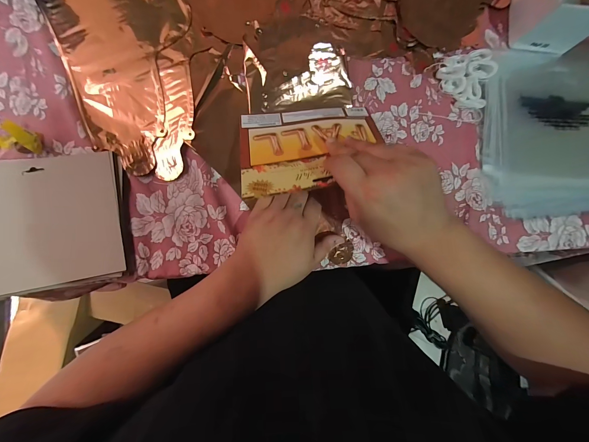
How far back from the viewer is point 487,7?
1.378ft

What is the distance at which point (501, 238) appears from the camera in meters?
0.398

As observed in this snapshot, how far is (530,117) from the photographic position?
0.399 meters

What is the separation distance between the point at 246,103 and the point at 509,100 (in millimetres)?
400

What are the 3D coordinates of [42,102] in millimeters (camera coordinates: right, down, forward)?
(-358, -169, 360)

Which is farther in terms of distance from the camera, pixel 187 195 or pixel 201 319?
pixel 187 195

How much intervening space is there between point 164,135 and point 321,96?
0.237 metres

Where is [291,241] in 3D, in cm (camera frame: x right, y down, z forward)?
(-0.4, 2.6, 32.2)

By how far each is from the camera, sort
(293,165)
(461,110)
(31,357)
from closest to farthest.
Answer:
(293,165) < (461,110) < (31,357)

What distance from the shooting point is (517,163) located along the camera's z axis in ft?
1.291

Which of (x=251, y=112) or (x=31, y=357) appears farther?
(x=31, y=357)

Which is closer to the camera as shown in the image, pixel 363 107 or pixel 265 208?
pixel 265 208

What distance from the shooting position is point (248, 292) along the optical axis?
29.8cm

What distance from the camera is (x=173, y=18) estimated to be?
0.379 meters

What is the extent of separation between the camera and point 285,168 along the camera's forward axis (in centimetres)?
31.6

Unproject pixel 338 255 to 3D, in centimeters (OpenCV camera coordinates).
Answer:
(6.3, 5.0, 37.6)

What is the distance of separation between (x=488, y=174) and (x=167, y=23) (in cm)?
53.1

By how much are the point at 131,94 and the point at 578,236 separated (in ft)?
2.307

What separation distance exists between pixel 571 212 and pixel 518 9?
32.5 centimetres

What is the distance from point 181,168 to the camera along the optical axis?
1.209ft

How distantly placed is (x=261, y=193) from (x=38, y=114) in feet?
1.149

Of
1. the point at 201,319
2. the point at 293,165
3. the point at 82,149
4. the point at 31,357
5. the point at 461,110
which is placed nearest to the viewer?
the point at 201,319

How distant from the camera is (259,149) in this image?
1.114 ft
